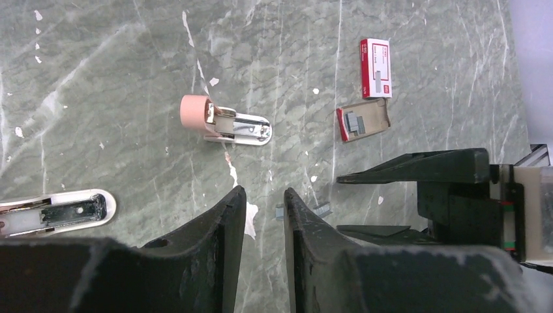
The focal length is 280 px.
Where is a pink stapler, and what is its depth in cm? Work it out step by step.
Position in the image: (225, 126)
Opposite edges: (217, 141), (230, 108)
Apparent span = sqrt((230 - 217)^2 + (141 - 108)^2) = 35 px
Real span: about 3.0 cm
Distance from the camera = focal length * real span / apparent span = 280 * 3.0 / 35 = 24.0 cm
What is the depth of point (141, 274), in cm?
4.1
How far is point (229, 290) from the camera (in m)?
0.10
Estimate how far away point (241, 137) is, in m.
0.26
